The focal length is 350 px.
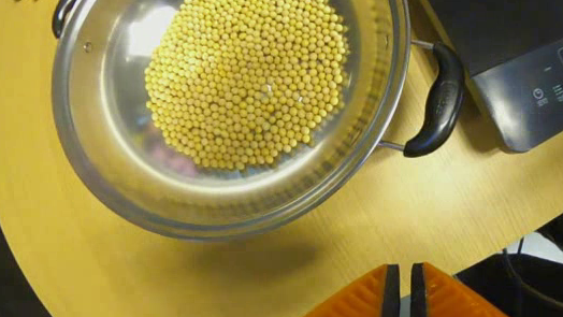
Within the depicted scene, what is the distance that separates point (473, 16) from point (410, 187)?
156mm

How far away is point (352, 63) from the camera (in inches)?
10.02

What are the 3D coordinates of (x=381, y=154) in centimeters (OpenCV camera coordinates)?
(7.7, -0.3, 25.8)

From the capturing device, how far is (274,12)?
275 mm

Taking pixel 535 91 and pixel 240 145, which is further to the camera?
pixel 240 145

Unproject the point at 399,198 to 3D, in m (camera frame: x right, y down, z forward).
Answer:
(0.089, 0.037, 0.256)

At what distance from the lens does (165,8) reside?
0.951ft

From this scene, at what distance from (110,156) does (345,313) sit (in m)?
0.23

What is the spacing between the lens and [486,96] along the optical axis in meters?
0.19

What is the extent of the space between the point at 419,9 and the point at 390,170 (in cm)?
15.4

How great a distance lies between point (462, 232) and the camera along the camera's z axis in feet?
0.81

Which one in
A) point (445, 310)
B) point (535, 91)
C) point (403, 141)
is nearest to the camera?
point (445, 310)

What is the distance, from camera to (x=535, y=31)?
0.18 meters

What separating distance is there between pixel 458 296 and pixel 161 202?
0.696 ft

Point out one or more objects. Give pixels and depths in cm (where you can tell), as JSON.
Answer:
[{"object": "pot", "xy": [229, 62], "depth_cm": 28.3}, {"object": "wooden table", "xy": [68, 256]}]

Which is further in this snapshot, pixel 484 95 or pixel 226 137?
pixel 226 137

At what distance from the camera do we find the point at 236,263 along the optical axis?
11.18 inches

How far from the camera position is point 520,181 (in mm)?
234
